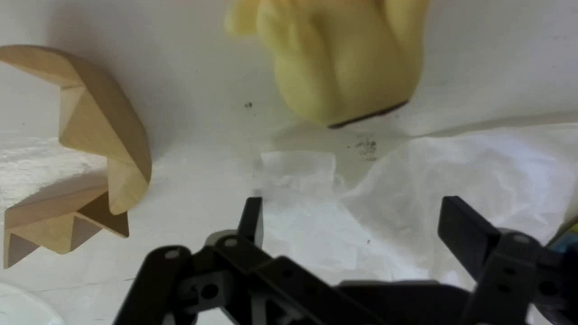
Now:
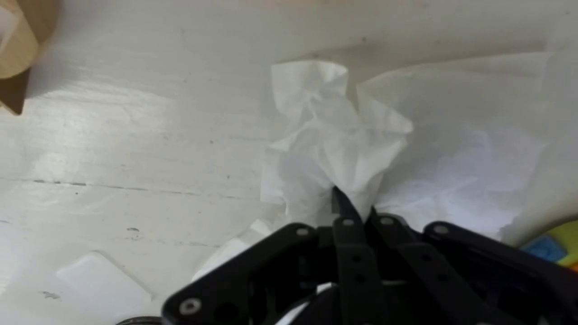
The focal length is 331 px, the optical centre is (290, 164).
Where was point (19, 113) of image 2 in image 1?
[127, 236]
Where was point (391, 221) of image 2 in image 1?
on the gripper
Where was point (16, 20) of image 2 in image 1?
[130, 171]
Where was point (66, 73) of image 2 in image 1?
[152, 190]
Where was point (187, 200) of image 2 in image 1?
hidden
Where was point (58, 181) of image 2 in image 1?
hidden
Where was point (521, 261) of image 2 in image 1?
on the gripper
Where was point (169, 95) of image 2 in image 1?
[240, 189]
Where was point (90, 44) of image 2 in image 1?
[172, 164]
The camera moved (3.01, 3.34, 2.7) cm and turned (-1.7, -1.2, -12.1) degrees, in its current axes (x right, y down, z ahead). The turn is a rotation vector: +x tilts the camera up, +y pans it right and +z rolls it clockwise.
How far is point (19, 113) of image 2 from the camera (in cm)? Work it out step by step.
Same point in image 1: (127, 236)
Lens distortion: small
Corrected for the turn = (127, 236) rotated by (1.7, 1.2, 12.1) degrees = (126, 191)
Disparity in x = 126 − 19 = 107 px
Pixels from centre = 126 − 290 = -164 px
Depth = (focal length × move right − pixels from centre × move ahead) ÷ disparity = (331 × 3.01 − (-164) × 2.7) ÷ 107 = (996.31 − (-442.8)) ÷ 107 = 1439.11 ÷ 107 = 13.4 cm
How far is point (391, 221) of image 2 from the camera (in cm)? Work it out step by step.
Same point in image 1: it moves with the camera, so can't triangulate
Depth by eye ≈ 12.7 cm
